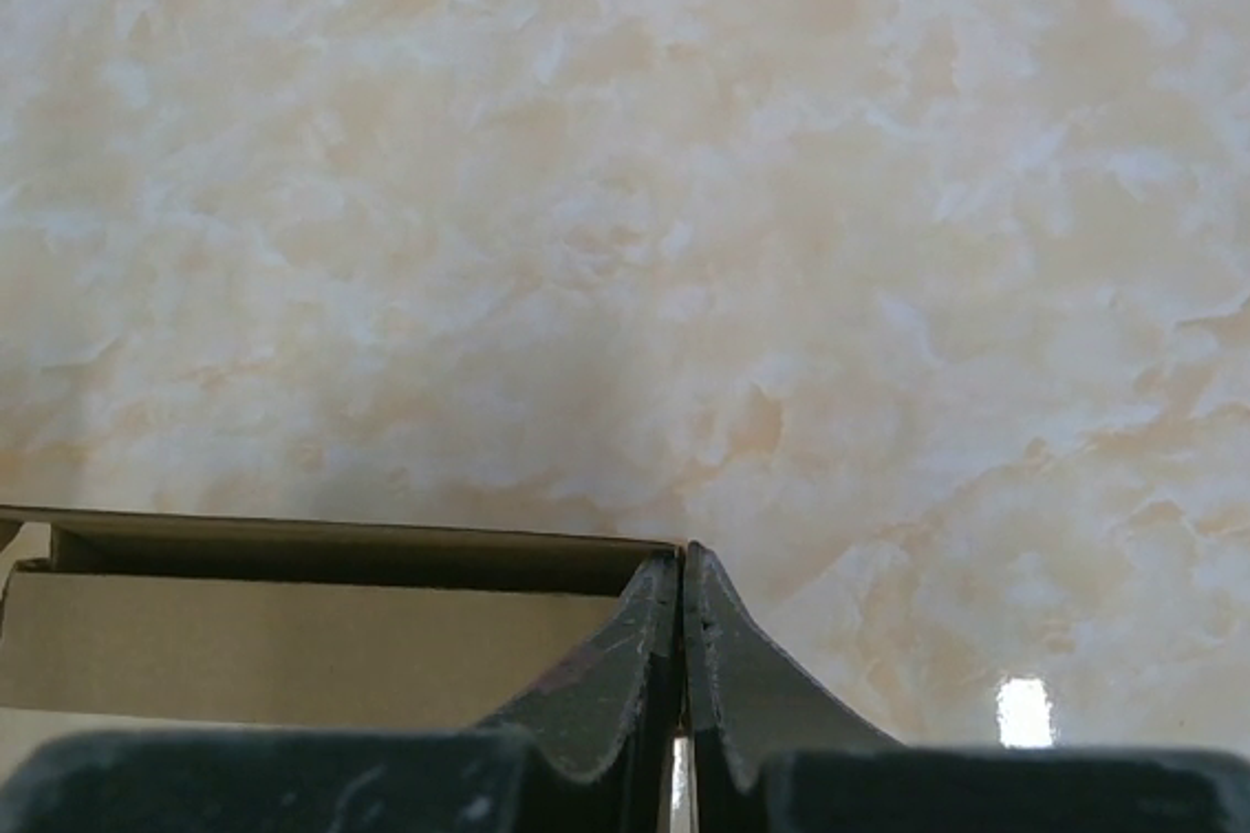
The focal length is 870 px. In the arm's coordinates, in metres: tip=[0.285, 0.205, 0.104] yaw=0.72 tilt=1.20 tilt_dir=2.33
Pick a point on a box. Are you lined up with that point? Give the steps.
Box: at (148, 620)
Where the gripper would land if lowered vertically: (726, 633)
Gap right in the picture ≈ -0.099 m
Gap up in the picture ≈ -0.008 m
Picture right, in the arm's axes = (cos(yaw), sin(yaw)) = (cos(0.72), sin(0.72)) = (0.752, 0.659)
Picture up, in the arm's axes = (-sin(yaw), cos(yaw)) = (-0.659, 0.752)
Move = gap right × picture right + gap up × picture up = -0.099 × (0.752, 0.659) + (-0.008) × (-0.659, 0.752) = (-0.069, -0.071) m
Target = tip + move = (0.285, 0.205) + (-0.069, -0.071) = (0.216, 0.134) m
Distance to move = √((-0.069)² + (-0.071)²) = 0.099 m
Lined up (within 0.02 m)? 0.099 ≥ 0.02, so no
